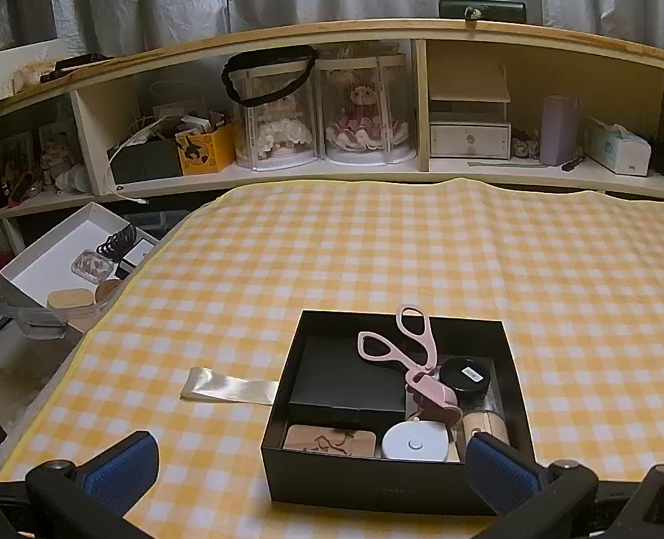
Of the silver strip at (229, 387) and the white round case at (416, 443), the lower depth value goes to the white round case.
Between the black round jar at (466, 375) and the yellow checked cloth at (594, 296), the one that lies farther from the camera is the yellow checked cloth.
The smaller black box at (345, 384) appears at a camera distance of 0.396 m.
